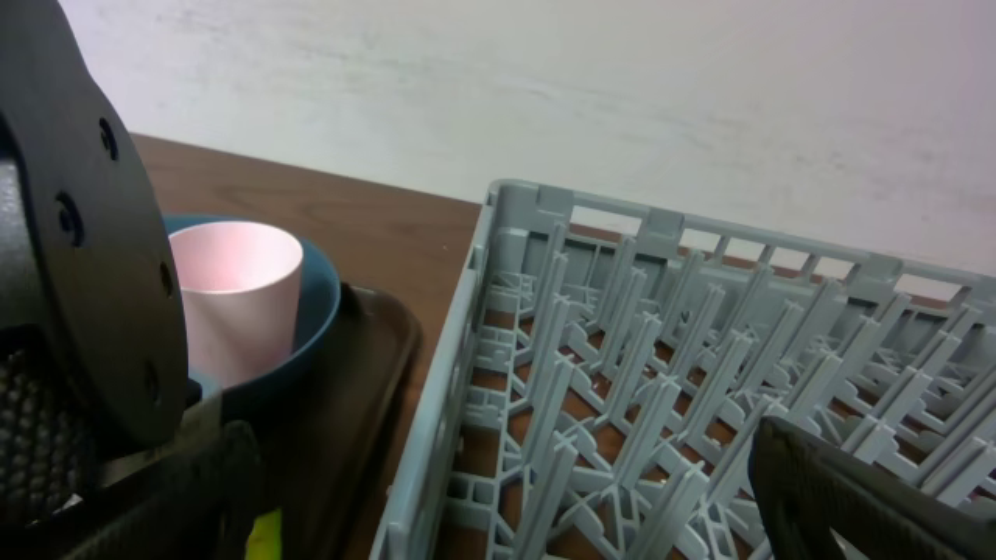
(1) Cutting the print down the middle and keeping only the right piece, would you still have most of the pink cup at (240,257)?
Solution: no
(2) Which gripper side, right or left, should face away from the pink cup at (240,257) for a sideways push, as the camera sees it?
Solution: right
